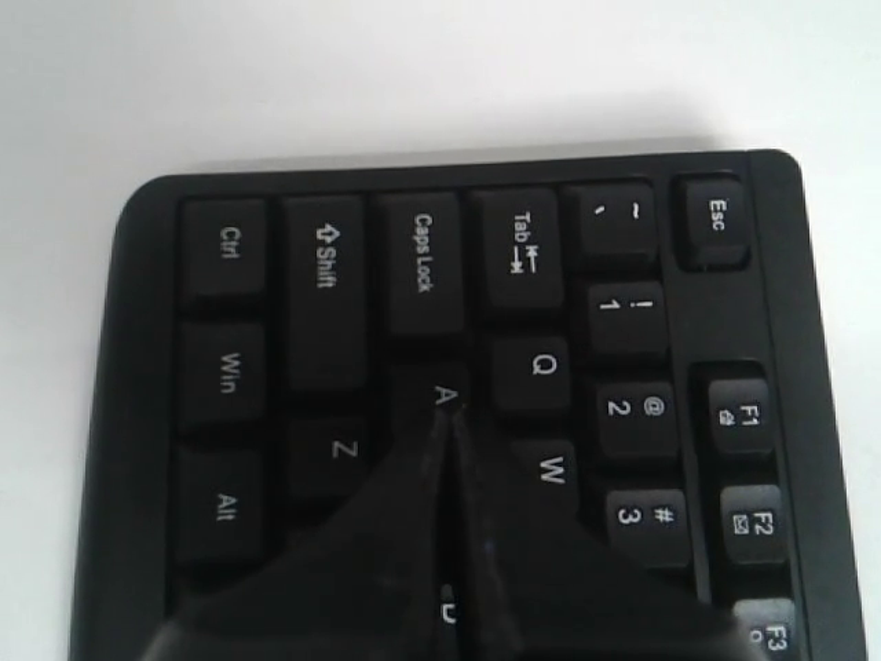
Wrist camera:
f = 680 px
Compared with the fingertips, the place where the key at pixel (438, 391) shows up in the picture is higher.
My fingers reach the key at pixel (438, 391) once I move 0.002 m to the left, 0.015 m up and 0.010 m forward.
